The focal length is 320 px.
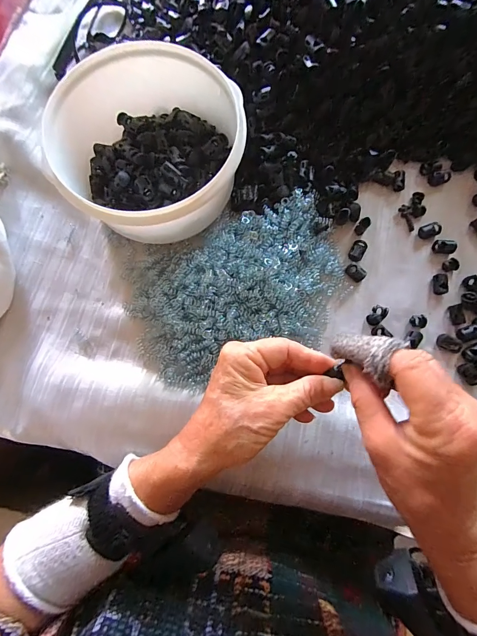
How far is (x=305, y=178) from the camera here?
32.0 cm

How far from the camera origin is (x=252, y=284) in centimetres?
29.4

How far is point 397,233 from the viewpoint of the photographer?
334 mm

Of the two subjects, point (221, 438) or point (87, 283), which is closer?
point (221, 438)

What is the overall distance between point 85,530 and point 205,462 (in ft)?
0.322

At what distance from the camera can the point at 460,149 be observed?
1.116 ft

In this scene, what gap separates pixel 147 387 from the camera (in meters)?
0.286

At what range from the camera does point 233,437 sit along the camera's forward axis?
0.202m

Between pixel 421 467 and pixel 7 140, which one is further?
pixel 7 140

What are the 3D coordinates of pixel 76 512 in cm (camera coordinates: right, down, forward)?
(-11.2, 13.5, 22.2)

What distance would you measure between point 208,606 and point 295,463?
11.9 centimetres

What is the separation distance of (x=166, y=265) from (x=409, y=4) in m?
0.329

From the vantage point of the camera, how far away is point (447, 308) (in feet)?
1.040

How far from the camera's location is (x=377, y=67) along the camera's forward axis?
1.014ft

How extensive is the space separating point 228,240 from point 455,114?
0.269 m

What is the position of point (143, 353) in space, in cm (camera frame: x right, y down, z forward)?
(-8.9, 3.3, 30.0)

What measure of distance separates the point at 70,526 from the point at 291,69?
41.2 cm

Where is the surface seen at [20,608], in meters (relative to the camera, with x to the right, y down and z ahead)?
(-0.142, 0.190, 0.209)

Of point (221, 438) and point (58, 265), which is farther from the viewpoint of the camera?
point (58, 265)

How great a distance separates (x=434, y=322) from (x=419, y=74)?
24.5 centimetres

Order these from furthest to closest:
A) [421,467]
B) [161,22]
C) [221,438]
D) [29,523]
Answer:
[161,22]
[29,523]
[221,438]
[421,467]

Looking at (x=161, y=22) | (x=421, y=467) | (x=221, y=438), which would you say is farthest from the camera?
(x=161, y=22)

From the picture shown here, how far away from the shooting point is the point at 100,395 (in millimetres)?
282
